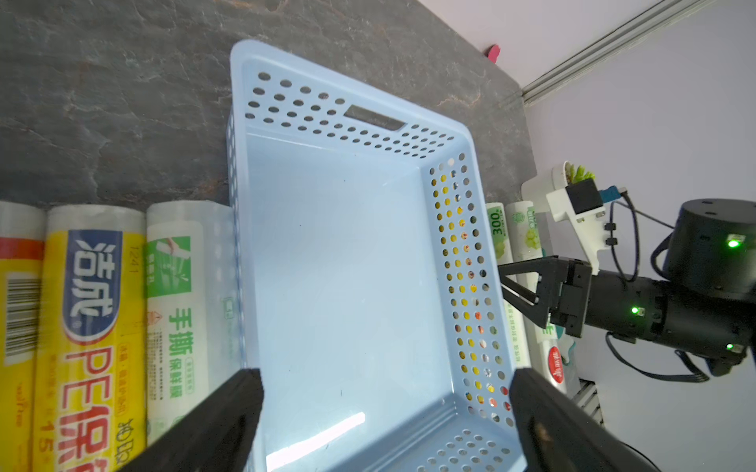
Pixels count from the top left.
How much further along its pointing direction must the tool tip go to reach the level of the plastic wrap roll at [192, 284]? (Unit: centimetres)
6.2 cm
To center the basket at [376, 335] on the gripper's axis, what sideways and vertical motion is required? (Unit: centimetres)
0.4 cm to the left, then 12.7 cm down
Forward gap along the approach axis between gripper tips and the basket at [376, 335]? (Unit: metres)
0.140 m
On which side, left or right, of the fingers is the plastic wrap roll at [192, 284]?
left
